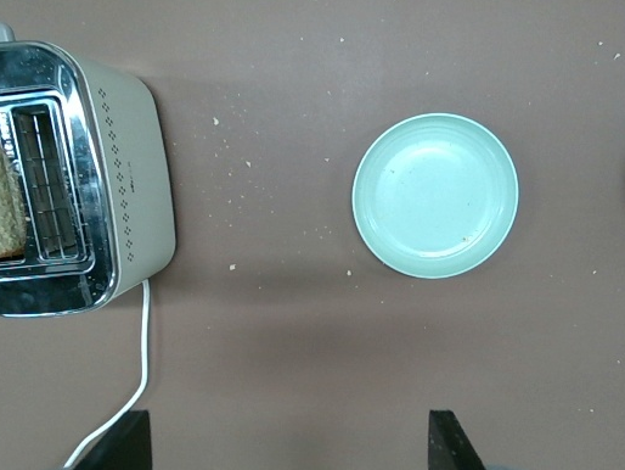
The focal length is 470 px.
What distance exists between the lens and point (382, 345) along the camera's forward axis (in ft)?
2.038

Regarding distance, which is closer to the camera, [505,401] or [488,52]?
[488,52]

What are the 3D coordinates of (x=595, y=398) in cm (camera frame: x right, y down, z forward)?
(37.8, 21.9, 61.5)

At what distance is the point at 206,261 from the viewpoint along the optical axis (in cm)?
61.7

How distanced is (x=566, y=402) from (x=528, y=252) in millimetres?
215

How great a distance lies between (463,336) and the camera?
61.2cm

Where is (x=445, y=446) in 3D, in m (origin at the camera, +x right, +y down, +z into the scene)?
(0.036, 0.057, 0.126)

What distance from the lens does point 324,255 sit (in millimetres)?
606

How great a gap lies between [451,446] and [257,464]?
61.3 cm

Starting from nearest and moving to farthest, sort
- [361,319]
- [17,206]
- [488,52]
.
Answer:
1. [17,206]
2. [488,52]
3. [361,319]

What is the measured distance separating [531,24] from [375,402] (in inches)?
20.12

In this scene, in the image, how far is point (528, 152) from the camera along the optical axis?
0.571m

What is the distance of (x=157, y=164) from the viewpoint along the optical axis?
0.554 m

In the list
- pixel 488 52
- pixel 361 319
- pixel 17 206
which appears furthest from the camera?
pixel 361 319

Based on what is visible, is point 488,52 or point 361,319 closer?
point 488,52

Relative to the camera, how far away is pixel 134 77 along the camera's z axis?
55.6 cm

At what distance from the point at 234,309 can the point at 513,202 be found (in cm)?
37.7

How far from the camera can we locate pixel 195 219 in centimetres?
60.9

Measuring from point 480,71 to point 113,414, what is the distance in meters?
0.665

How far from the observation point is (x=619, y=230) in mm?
579

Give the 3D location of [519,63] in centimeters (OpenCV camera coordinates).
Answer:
(24.6, -20.3, 55.4)

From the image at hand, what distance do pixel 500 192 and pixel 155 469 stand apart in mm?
606

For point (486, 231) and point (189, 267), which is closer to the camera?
point (486, 231)
